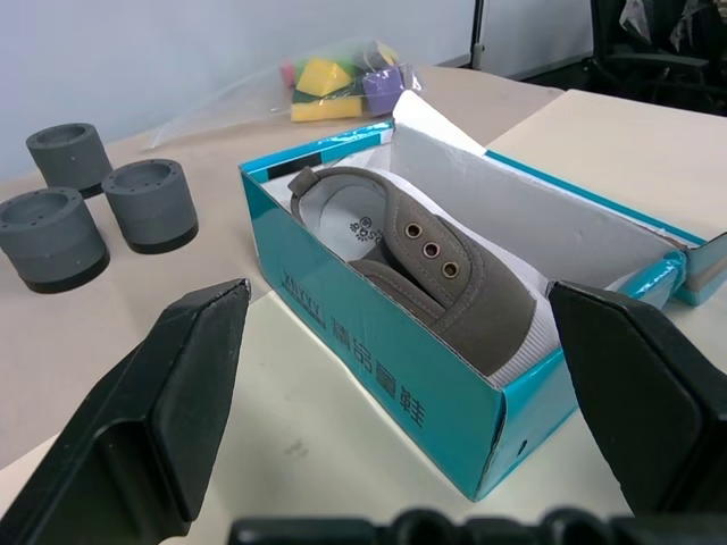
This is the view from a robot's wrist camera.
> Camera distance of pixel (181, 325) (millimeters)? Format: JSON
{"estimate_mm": 74}
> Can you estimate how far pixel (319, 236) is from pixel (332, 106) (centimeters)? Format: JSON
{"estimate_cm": 35.9}
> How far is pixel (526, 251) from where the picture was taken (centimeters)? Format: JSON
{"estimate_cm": 27.4}
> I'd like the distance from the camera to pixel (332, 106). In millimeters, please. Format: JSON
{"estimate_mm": 564}
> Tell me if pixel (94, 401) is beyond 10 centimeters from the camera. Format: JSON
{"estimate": false}
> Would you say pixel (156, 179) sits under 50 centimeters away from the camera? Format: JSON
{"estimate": true}
